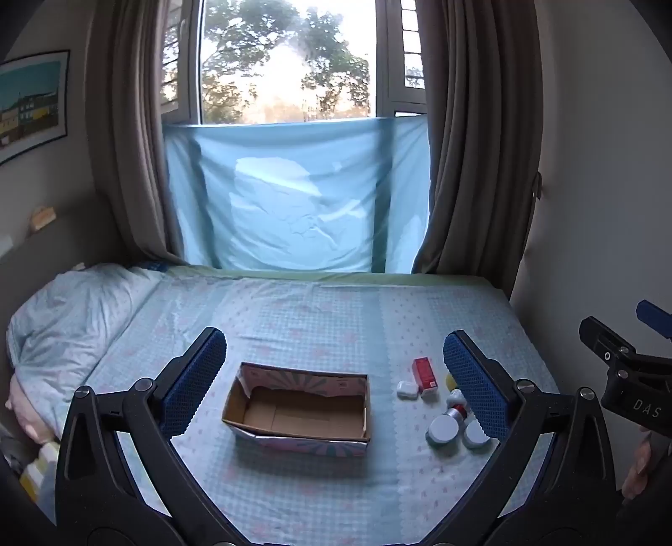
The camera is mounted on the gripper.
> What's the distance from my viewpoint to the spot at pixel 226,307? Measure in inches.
about 34.9 in
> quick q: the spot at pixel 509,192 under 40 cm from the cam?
no
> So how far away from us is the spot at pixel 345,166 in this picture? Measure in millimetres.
about 1090 mm
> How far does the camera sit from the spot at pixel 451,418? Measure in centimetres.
about 46.8 cm
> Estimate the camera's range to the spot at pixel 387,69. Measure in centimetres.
about 87.0 cm
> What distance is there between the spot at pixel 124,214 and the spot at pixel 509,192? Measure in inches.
about 69.6 in
